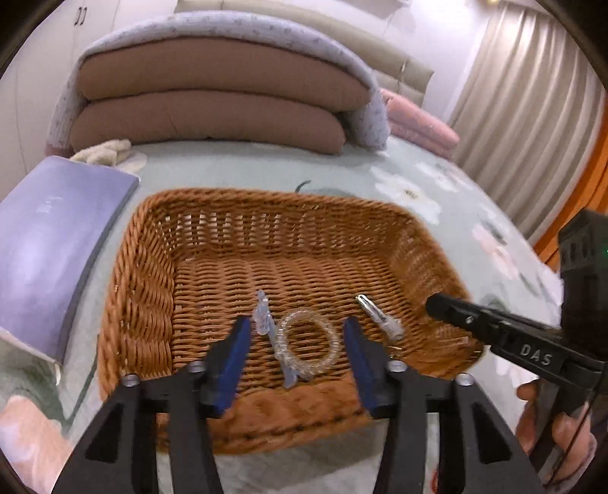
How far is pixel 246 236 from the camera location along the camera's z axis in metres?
0.216

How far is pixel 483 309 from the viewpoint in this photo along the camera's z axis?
119 millimetres

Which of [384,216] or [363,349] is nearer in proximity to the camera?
[363,349]

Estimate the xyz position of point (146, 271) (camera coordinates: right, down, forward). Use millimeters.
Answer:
(-108, 8, 141)

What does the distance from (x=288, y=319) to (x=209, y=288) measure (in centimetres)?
7.3

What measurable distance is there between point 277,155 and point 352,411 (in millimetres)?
434

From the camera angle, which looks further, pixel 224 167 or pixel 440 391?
pixel 224 167

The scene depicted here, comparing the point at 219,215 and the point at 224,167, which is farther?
the point at 224,167

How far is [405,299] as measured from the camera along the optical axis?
0.240 metres

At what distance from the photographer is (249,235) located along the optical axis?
216mm

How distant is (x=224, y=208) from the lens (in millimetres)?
195

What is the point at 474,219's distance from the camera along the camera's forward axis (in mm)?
569

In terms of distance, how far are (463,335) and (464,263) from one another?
25.7 centimetres

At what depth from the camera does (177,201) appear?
0.579ft

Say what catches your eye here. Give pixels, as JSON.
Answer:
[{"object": "bracelet", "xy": [309, 344]}]

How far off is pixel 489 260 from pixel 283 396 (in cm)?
55.2

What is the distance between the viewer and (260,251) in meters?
0.226

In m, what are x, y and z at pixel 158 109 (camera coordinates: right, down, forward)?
(-0.261, -0.279, 0.310)
